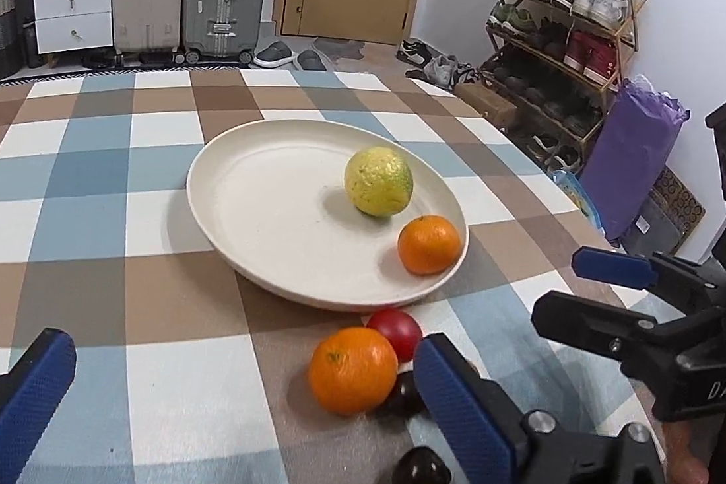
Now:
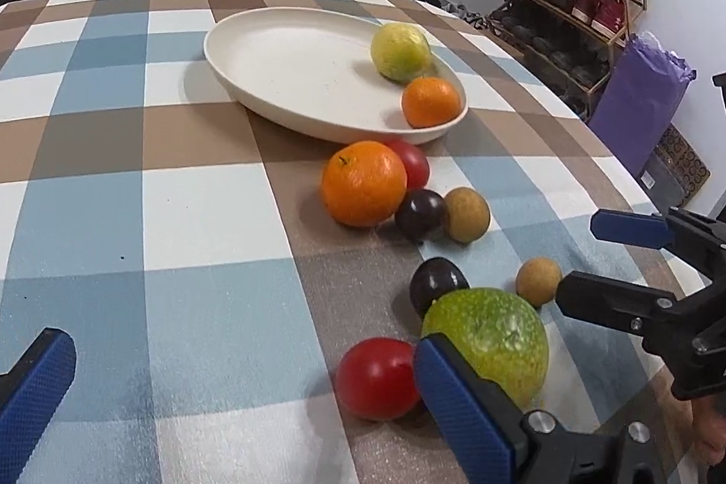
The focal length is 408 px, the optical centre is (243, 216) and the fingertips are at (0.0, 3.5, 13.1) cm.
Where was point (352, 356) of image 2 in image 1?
out of view
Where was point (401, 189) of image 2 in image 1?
[391, 380]
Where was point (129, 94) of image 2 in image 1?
[110, 238]
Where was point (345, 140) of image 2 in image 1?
[337, 311]
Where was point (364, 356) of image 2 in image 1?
out of view
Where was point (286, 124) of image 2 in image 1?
[275, 292]
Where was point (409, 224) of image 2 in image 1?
[397, 405]
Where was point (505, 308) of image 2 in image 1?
out of view
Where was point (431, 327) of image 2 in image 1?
out of view
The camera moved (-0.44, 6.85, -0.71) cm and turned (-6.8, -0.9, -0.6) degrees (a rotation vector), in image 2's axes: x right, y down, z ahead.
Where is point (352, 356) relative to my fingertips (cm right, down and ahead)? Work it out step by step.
Same point in image 1: out of view, so can't triangulate
Depth by eye ≈ 12.7 cm
Right of the camera ≈ 3.6 cm
Down from the camera ≈ 4.7 cm
Offset = (right, down, depth) - fingertips = (3.6, 4.7, 12.7) - (0.0, 3.5, 13.1) = (3.6, 1.2, -0.4) cm
Between the fingers? maybe
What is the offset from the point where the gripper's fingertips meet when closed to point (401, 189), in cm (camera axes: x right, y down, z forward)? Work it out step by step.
Same point in image 1: (391, 380)
Lens distortion: too large to triangulate
Depth by eye ≈ 18.1 cm
Right of the camera ≈ 7.4 cm
Down from the camera ≈ -1.3 cm
Offset = (right, down, depth) - fingertips = (7.4, -1.3, 18.1) - (0.0, 3.5, 13.1) = (7.4, -4.8, 5.0) cm
Between the fingers? no
